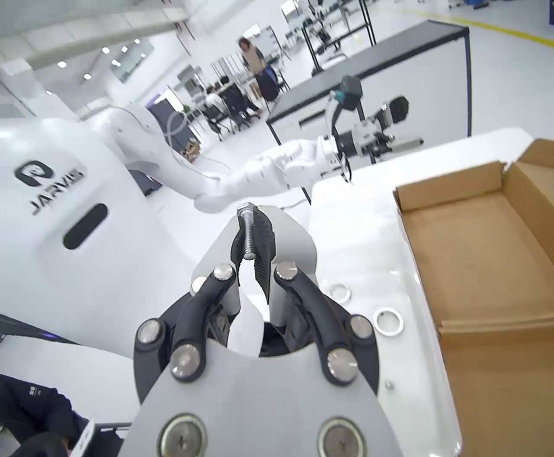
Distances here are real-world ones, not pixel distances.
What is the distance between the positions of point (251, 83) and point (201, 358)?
12.360ft

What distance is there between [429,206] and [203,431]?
1.948 ft

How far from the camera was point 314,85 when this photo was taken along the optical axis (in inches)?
31.43

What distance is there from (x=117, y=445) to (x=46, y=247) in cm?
98.3

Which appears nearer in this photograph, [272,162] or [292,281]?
[292,281]

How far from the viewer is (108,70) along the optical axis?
14.413ft

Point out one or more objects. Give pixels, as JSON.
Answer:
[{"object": "threaded bolt", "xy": [246, 225]}]

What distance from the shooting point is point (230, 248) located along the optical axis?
0.332 ft

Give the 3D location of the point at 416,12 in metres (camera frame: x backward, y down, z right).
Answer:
(-3.179, -3.648, 2.637)

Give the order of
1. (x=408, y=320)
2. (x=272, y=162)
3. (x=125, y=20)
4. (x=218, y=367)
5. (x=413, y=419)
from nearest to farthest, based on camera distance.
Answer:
(x=218, y=367) → (x=413, y=419) → (x=408, y=320) → (x=272, y=162) → (x=125, y=20)

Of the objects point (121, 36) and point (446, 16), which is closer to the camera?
point (446, 16)

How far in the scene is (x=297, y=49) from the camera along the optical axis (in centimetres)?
385.4

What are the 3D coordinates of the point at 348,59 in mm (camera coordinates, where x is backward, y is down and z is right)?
(-829, -682, 347)

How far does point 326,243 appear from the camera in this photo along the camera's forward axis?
57.4 centimetres

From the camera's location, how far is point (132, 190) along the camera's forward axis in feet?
1.10

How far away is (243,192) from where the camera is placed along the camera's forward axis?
53.6cm

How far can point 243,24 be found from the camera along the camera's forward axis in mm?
4156

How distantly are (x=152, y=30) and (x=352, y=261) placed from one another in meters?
6.28
